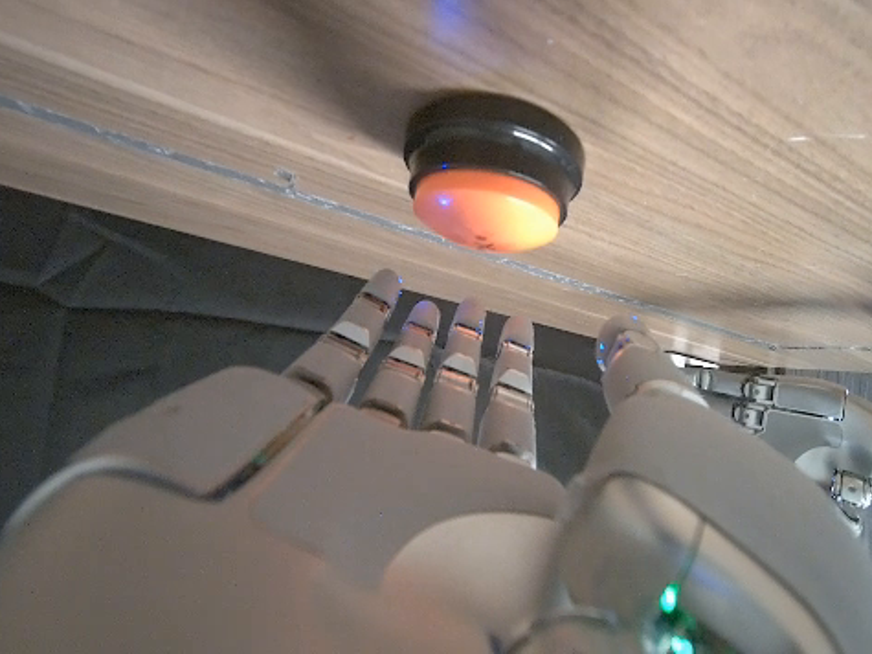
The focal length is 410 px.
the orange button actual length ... 6.3 cm
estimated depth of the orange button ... 17.4 cm
